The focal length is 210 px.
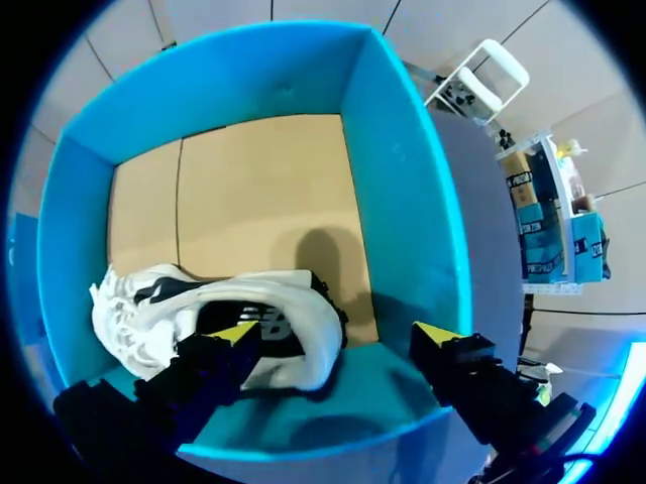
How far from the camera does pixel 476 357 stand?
6.1 centimetres

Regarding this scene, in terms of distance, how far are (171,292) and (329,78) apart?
24.7cm

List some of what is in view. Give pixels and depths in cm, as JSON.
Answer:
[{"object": "shoe", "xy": [321, 338], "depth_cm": 9.8}]

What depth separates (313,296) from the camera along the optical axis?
0.137m

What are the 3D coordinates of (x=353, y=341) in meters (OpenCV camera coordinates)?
(0.018, 0.104, 0.220)

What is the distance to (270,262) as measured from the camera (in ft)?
0.691

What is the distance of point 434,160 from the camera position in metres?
0.100

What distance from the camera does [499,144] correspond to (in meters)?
1.457

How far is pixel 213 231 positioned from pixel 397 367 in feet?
0.738

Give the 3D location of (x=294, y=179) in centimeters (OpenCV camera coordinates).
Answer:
(-4.7, -7.4, 22.1)

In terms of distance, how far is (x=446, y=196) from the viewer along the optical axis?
0.099m

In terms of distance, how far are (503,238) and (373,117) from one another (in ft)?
0.987

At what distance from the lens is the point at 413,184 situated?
12.5 cm

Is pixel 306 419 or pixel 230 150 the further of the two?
pixel 230 150

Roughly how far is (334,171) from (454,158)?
200 mm

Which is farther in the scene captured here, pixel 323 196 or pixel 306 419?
pixel 323 196

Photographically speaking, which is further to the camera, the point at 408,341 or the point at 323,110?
the point at 323,110

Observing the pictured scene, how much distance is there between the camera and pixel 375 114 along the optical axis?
0.489ft
